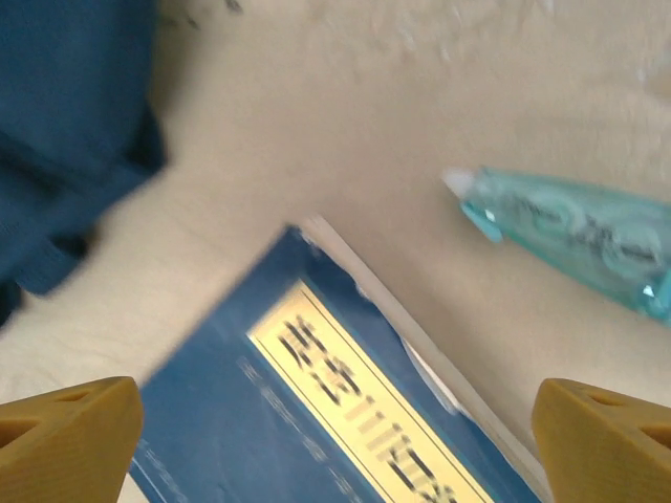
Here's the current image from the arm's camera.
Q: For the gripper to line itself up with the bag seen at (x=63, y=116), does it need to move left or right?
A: left
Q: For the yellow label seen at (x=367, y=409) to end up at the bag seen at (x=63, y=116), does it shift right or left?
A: left
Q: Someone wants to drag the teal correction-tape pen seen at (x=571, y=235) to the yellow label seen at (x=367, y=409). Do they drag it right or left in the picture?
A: left
